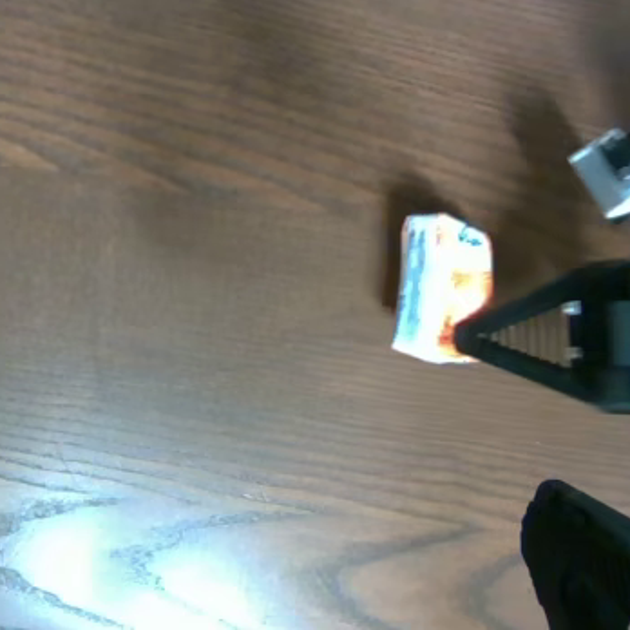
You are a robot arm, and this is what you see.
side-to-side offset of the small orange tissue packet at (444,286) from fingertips Close to 11.1 centimetres right.
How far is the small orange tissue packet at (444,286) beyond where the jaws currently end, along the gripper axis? 22.3 centimetres in the pointing direction.
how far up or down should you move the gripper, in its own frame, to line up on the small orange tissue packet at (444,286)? Move 6.1 centimetres down.
